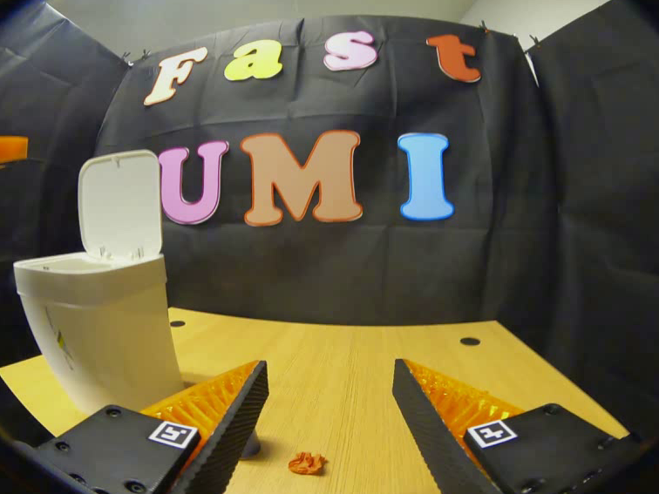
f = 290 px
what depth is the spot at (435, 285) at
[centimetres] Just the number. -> 77.7
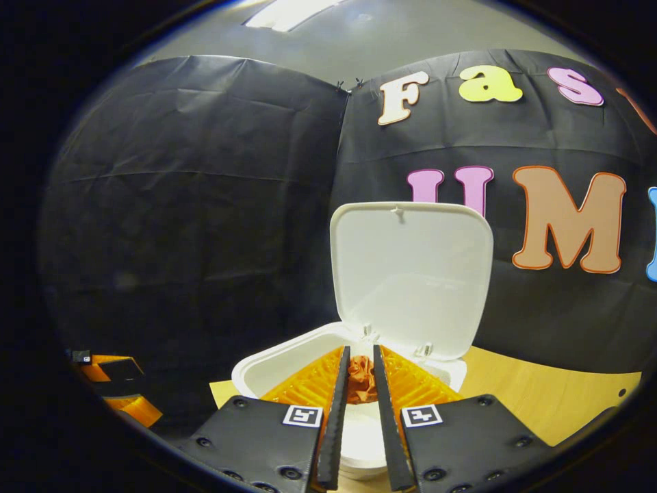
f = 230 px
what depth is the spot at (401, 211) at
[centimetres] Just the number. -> 20.8
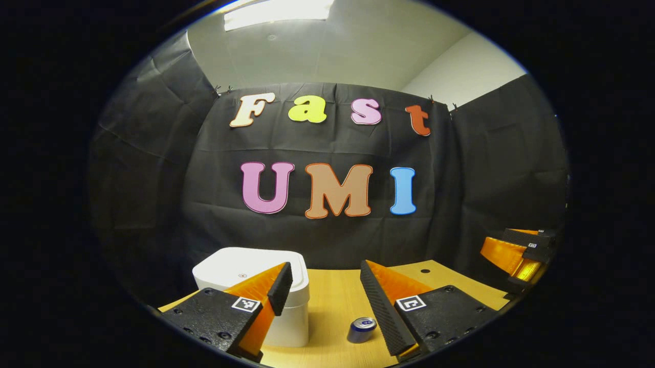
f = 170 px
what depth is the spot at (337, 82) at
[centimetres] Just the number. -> 170.7
